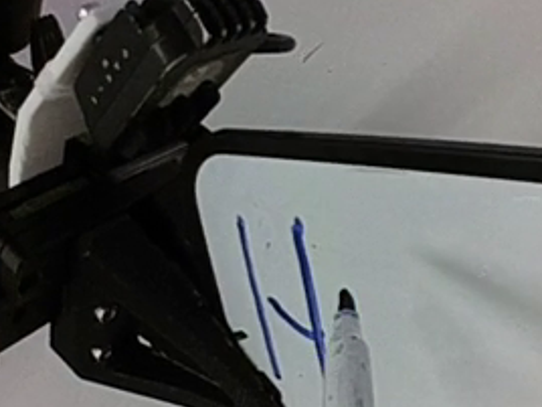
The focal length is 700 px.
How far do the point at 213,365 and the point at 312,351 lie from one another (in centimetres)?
3.7

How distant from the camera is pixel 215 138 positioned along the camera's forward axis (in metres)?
0.180

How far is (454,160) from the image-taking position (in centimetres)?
12.8

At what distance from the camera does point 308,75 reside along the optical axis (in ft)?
1.868

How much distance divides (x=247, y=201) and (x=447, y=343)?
6.1cm

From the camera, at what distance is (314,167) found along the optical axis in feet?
0.509

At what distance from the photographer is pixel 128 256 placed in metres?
0.203

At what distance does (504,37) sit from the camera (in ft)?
1.580

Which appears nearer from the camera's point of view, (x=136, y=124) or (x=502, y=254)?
(x=502, y=254)

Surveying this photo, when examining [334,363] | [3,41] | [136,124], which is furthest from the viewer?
[3,41]

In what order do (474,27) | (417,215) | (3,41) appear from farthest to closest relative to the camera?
(474,27)
(3,41)
(417,215)

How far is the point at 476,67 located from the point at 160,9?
36.0 cm

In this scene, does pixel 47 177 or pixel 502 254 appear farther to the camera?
pixel 47 177

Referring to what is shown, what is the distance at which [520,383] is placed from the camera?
13.8 centimetres

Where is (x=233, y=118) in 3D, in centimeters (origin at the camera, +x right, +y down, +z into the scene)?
(-3.2, -7.1, 58.0)

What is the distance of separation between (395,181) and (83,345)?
132 mm

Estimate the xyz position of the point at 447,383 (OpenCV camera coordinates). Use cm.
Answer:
(4.0, 4.2, 15.3)

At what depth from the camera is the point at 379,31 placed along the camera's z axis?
22.18 inches

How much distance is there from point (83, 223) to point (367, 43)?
0.406 m

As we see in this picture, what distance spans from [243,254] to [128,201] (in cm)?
4.8

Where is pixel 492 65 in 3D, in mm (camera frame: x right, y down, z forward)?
(155, -98, 468)

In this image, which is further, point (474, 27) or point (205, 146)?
point (474, 27)

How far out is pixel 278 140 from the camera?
0.163 meters
